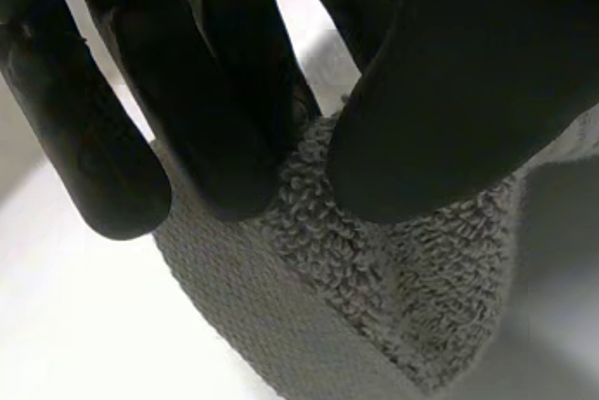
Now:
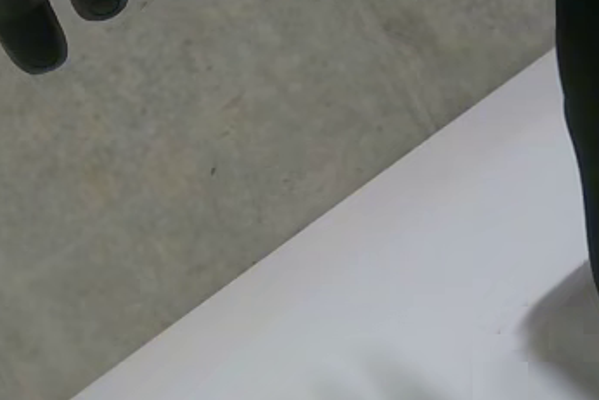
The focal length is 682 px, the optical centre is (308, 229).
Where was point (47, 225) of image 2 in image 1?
out of view
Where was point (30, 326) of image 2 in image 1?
out of view
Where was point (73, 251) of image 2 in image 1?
out of view
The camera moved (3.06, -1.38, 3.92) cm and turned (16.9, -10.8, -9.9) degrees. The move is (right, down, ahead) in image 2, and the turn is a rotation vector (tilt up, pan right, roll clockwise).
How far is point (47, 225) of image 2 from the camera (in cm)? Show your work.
In image 1: out of view, so can't triangulate
Depth: about 63.1 cm
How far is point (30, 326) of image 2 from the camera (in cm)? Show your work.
In image 1: out of view, so can't triangulate
Depth: about 64.2 cm
